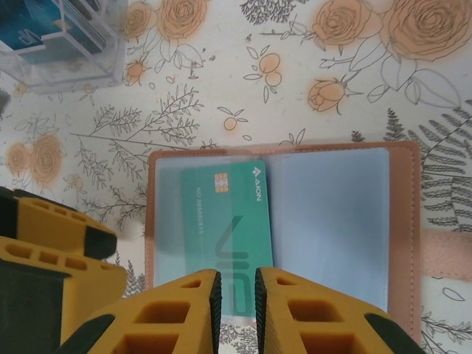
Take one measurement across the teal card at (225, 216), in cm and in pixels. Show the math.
Real size ≈ 8.6 cm
Edges: (222, 164), (232, 315)
Size in pixels = sqrt((232 - 222)^2 + (315 - 164)^2) = 151 px
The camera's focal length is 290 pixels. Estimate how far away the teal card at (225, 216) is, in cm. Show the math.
Depth = focal length * real size / size in pixels = 290 * 8.6 / 151 = 16.5 cm
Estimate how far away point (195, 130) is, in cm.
19.1
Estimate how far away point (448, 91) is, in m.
0.134
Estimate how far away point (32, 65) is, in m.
0.252
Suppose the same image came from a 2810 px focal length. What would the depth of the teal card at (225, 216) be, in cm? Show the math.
Depth = focal length * real size / size in pixels = 2810 * 8.6 / 151 = 160.0 cm
